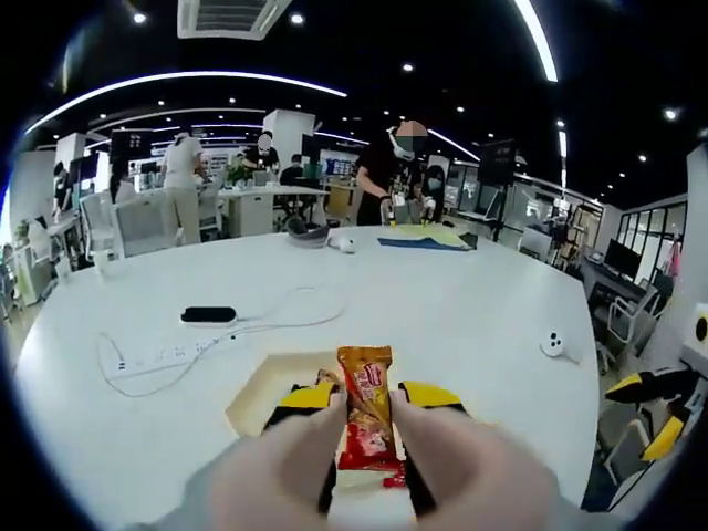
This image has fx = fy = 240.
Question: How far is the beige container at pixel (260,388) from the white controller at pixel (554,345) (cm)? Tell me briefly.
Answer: Best guess: 58.1 cm.

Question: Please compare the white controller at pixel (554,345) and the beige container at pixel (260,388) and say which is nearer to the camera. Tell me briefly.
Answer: The beige container sits closer.

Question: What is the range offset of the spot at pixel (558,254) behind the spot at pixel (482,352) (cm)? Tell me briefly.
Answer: The spot at pixel (558,254) is 333.3 cm farther back.

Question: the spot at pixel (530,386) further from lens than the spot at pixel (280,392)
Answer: Yes

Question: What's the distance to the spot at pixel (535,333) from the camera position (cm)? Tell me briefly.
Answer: It's 46.5 cm away.

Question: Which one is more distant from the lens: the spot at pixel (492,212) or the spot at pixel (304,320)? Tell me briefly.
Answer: The spot at pixel (492,212) is further.

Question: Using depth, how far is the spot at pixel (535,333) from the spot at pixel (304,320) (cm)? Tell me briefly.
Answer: Roughly 55.9 cm in a straight line.

